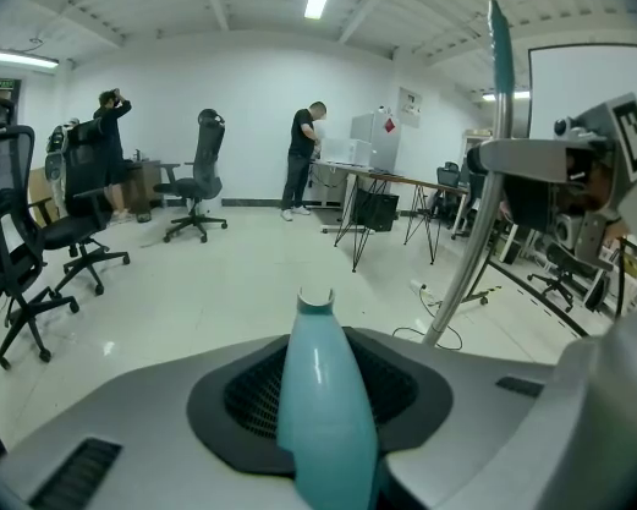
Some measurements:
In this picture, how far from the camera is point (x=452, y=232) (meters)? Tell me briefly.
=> Point (x=452, y=232) is at a depth of 2.524 m.
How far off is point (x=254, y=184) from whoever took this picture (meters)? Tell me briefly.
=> The depth of point (x=254, y=184) is 2.512 m.
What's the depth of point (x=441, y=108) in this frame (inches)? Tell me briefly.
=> The depth of point (x=441, y=108) is 92.8 in.
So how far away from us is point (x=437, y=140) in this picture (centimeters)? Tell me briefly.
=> Looking through the camera, point (x=437, y=140) is about 262.9 cm away.
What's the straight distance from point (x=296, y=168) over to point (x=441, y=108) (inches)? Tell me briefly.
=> A string stretched from point (x=296, y=168) to point (x=441, y=108) would measure 116.5 in.
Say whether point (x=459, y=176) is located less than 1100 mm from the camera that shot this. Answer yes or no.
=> no
